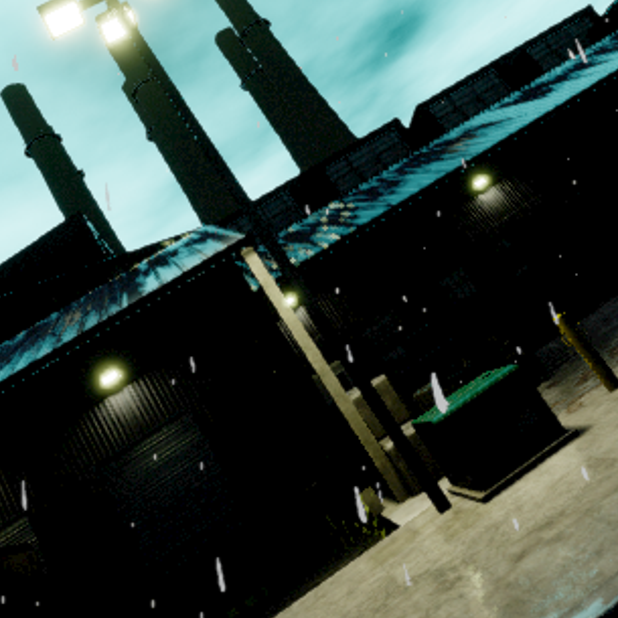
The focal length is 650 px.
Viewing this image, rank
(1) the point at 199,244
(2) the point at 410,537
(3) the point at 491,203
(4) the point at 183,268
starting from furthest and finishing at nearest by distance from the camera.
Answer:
1. (3) the point at 491,203
2. (1) the point at 199,244
3. (4) the point at 183,268
4. (2) the point at 410,537

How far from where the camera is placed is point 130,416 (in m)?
18.2

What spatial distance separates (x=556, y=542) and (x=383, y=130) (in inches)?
1025

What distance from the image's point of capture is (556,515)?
6.91 metres

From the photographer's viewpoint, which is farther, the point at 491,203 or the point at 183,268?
the point at 491,203

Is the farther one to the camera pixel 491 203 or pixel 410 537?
pixel 491 203

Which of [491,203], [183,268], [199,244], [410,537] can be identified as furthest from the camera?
[491,203]

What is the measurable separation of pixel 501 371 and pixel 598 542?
11.3 feet

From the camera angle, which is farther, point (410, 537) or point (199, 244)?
point (199, 244)

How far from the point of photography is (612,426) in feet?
27.5

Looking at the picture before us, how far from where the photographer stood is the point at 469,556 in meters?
7.33

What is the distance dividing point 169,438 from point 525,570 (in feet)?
44.4

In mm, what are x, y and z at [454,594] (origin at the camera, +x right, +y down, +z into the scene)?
(1268, 2505, 6640)

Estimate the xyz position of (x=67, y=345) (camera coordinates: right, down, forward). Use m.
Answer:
(-4.69, 0.61, 12.33)

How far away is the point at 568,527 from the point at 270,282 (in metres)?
7.68

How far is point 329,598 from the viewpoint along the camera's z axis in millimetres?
8918

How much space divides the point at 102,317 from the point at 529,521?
8856mm

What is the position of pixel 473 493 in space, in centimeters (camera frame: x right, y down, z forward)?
(199, 220, 897)

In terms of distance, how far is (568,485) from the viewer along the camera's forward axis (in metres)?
7.48

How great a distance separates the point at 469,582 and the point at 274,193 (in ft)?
78.6

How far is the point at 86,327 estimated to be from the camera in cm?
1288

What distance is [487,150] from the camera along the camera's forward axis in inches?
801

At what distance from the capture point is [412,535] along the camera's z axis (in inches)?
365
